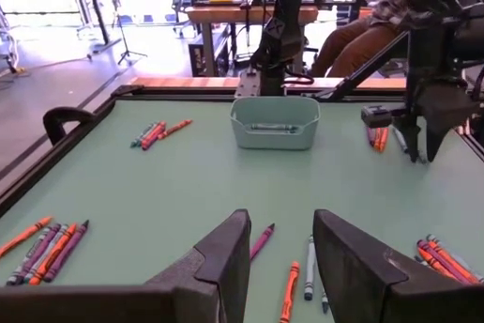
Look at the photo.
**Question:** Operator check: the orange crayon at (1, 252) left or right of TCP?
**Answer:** left

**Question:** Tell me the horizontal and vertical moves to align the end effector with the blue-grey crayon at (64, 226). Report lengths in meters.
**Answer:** left 0.259 m / down 0.146 m

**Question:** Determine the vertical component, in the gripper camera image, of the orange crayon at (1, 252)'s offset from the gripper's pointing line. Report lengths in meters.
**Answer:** down 0.157 m

